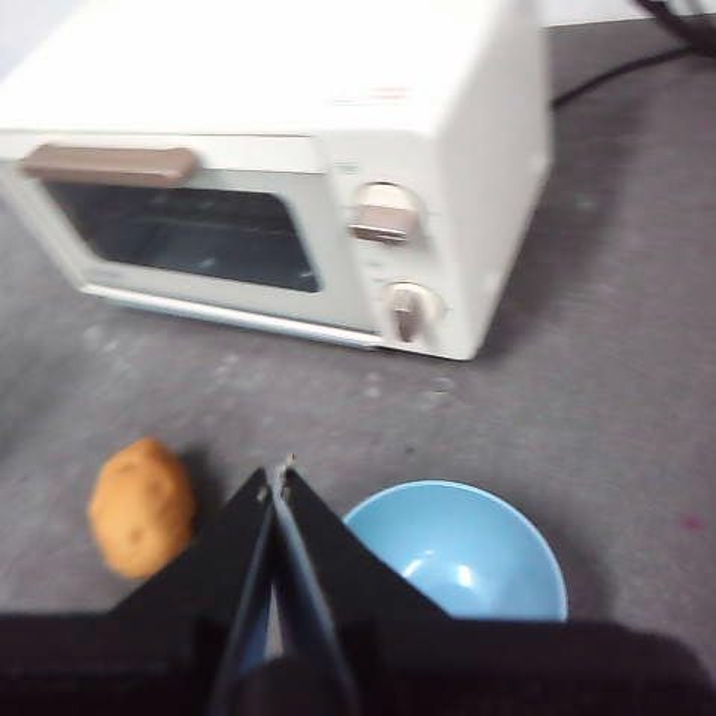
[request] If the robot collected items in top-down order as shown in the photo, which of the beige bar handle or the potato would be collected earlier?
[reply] the beige bar handle
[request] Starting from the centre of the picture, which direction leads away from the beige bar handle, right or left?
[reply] right
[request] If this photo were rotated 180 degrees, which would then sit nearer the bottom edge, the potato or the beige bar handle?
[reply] the beige bar handle
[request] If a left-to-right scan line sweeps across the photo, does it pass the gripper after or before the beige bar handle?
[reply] after
